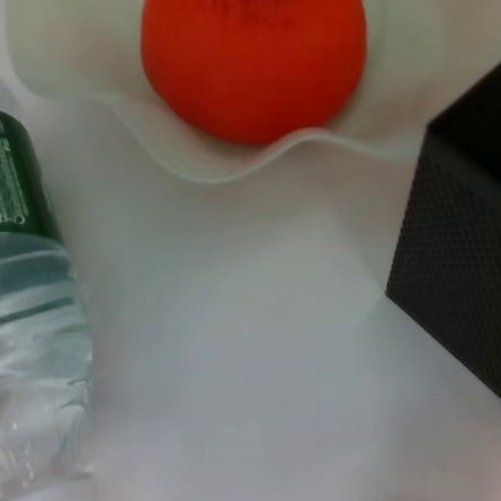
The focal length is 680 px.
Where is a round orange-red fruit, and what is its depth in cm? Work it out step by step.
Location: (252, 72)
Edge pixels: (146, 72), (361, 72)
Size in pixels = 361 - 146 = 215 px
Physical size ~ 8.1 cm
Depth = focal length * physical size / size in pixels = 680 * 8.1 / 215 = 25.6 cm
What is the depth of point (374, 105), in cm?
28.4
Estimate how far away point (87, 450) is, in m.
0.24
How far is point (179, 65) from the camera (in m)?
0.25
